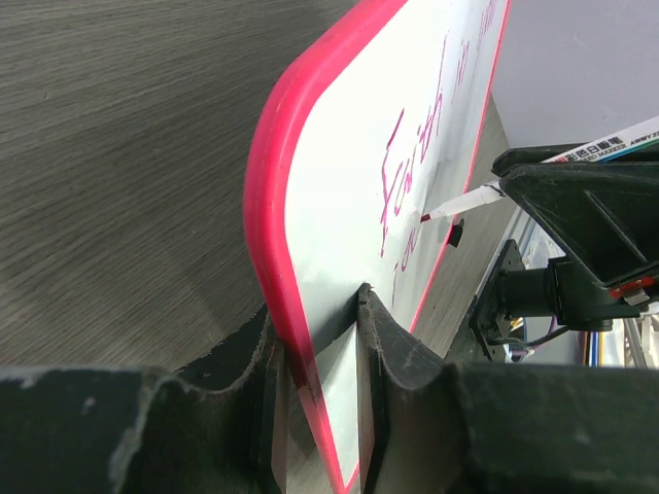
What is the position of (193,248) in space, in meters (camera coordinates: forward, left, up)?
(0.231, 0.079, 0.000)

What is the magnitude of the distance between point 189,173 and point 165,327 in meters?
0.089

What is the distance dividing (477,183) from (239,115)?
15.19 inches

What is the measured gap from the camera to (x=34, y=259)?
0.176 metres

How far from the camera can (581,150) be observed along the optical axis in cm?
18.6

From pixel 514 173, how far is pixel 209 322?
180 mm

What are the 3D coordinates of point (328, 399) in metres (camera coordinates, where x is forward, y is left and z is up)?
(0.145, 0.001, -0.054)

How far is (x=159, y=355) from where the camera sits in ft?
0.687

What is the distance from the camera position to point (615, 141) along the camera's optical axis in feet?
0.593

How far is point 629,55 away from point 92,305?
2.373ft

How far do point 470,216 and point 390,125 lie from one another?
16.96 inches

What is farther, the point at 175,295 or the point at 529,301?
the point at 529,301

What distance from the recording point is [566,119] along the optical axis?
2.130 ft

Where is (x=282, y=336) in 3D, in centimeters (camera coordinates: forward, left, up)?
(9.8, 1.2, -2.1)

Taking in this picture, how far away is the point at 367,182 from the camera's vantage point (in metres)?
0.116

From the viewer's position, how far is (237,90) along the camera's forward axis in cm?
27.0

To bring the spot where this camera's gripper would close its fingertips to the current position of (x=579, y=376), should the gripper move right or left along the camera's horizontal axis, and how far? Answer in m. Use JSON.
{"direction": "right", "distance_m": 0.025}

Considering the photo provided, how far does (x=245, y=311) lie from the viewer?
0.825 ft

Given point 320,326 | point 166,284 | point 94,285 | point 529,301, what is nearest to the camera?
point 320,326

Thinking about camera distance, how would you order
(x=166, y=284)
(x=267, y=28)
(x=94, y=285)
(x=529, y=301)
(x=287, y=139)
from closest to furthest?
(x=287, y=139)
(x=94, y=285)
(x=166, y=284)
(x=267, y=28)
(x=529, y=301)

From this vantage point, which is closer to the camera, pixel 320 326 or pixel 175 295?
pixel 320 326

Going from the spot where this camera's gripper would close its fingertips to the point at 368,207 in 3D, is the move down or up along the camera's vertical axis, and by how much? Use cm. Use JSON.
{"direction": "up", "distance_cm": 3.1}

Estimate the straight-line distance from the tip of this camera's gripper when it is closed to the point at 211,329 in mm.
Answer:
110

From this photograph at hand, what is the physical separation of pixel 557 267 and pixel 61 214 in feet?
1.608

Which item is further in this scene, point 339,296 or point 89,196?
point 89,196

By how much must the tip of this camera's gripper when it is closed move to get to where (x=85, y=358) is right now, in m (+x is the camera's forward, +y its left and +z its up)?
(0.035, 0.109, -0.032)

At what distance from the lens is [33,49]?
0.612 feet
